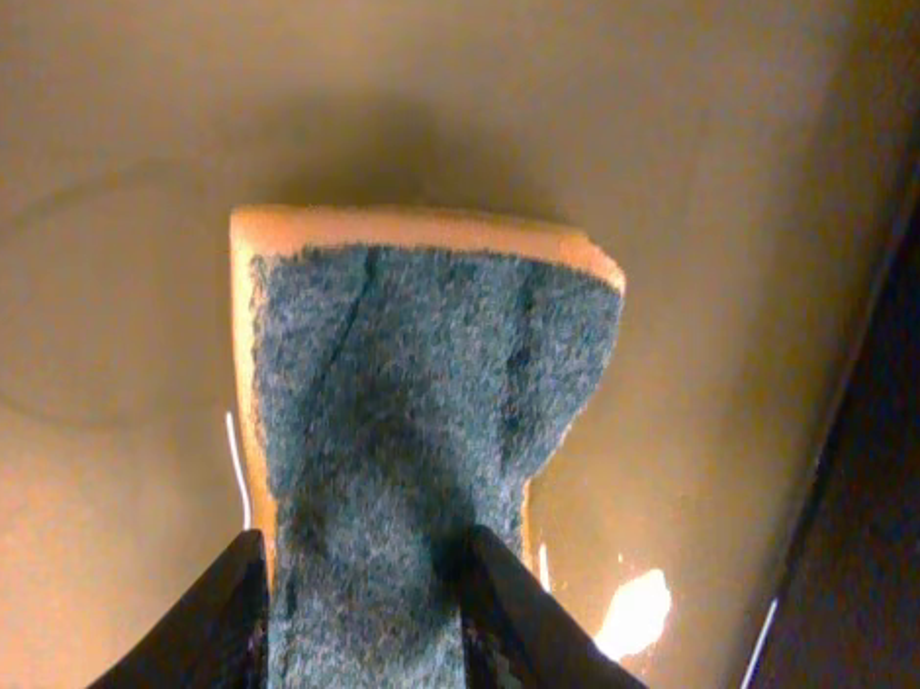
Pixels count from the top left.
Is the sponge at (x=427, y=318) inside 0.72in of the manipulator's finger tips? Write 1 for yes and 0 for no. 0
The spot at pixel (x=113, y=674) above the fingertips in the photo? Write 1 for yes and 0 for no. 0
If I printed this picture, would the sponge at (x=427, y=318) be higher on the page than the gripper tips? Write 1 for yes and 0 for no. 1
